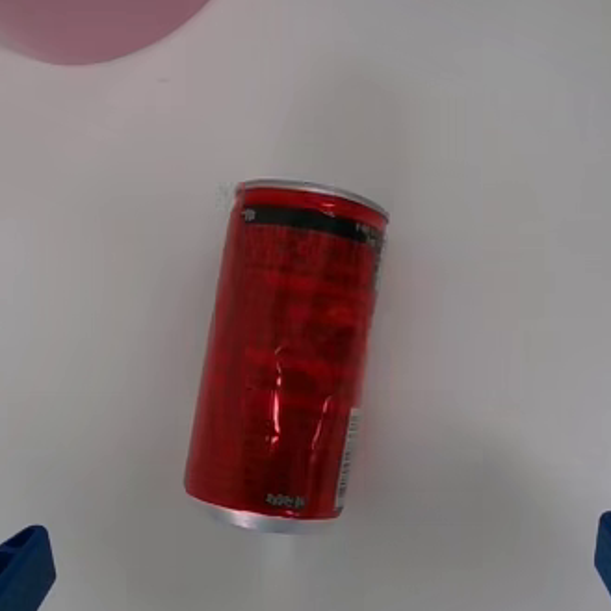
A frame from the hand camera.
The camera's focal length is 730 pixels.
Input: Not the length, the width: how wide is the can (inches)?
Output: 2.0 in.
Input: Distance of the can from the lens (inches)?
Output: 8.6 in.
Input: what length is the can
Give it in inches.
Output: 4.1 in.
